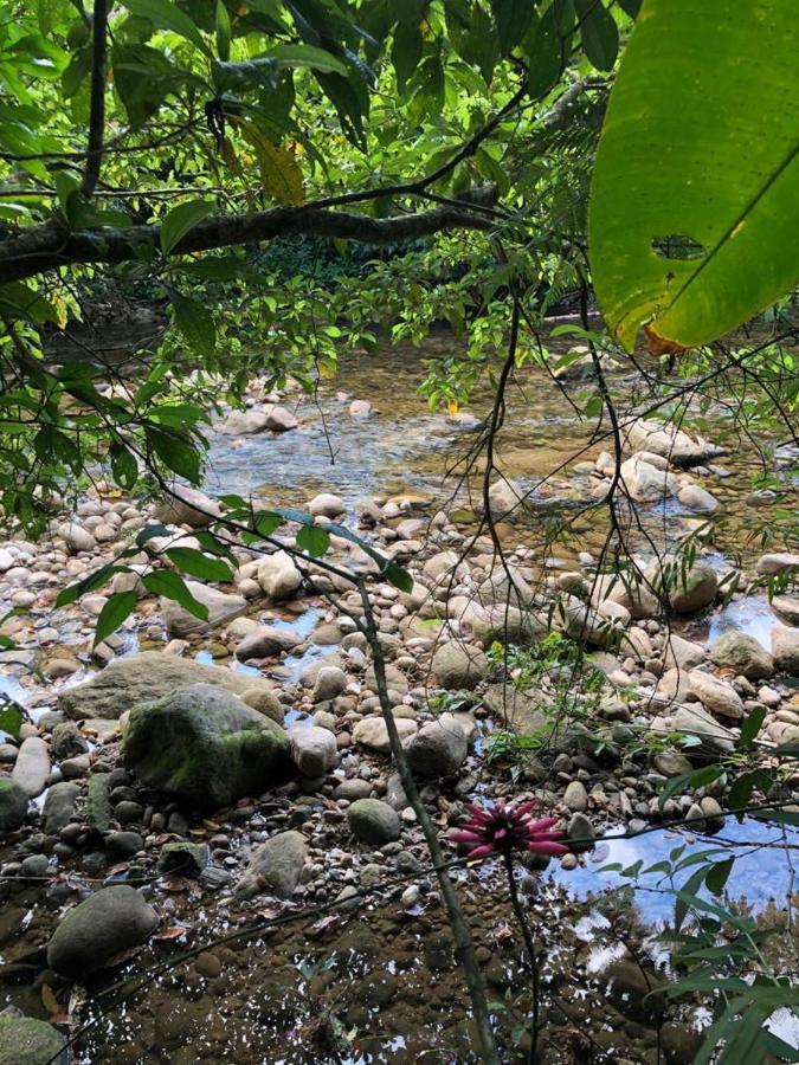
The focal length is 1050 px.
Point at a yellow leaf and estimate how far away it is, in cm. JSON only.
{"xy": [276, 167], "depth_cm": 136.8}
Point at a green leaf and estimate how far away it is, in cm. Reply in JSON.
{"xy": [543, 53], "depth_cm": 138.5}
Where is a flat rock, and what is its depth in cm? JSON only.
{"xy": [146, 684], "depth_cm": 345.1}
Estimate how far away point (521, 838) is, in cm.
116.1
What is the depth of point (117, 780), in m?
2.953
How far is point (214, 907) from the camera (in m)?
2.494
